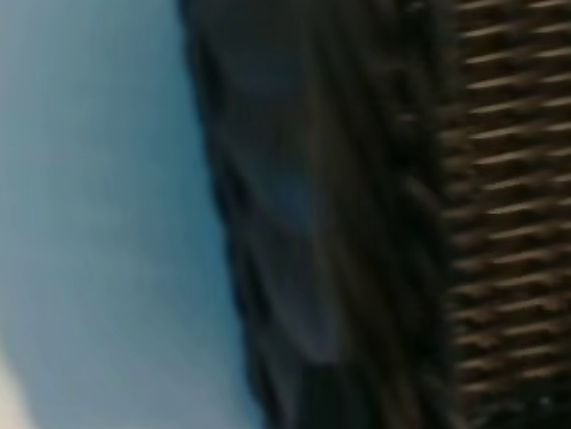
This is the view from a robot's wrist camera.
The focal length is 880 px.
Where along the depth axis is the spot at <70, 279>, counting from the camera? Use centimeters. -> 15.4
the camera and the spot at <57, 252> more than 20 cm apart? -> no
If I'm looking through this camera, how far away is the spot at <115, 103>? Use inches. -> 6.0
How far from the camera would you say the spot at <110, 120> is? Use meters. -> 0.153
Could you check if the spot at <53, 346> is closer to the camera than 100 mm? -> no
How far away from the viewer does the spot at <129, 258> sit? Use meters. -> 0.159
